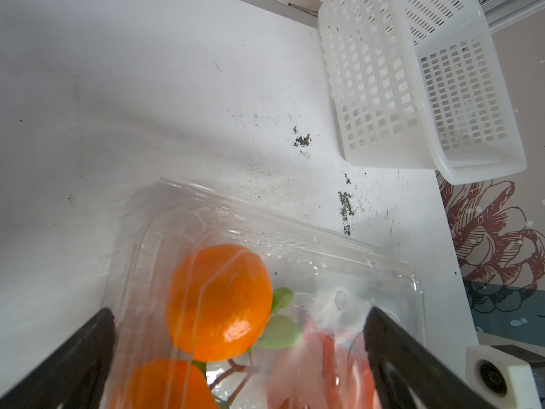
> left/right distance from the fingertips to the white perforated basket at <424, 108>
About 14.7 centimeters to the right.
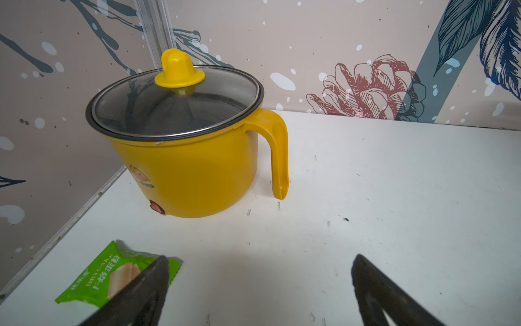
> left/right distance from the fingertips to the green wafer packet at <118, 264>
About 13.4 centimeters to the left.
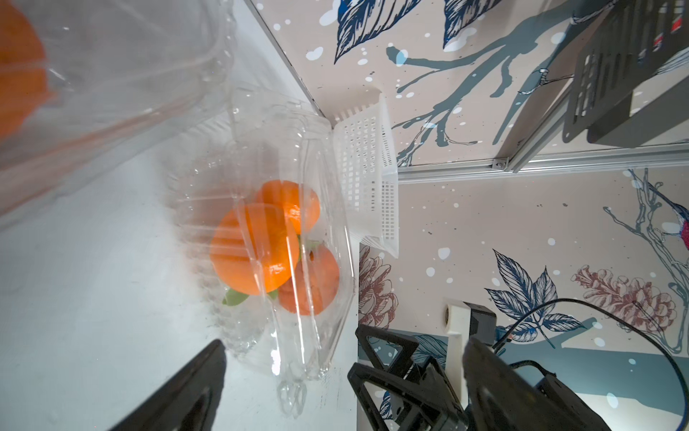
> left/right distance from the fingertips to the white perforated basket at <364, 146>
About 3.8 centimeters to the right.
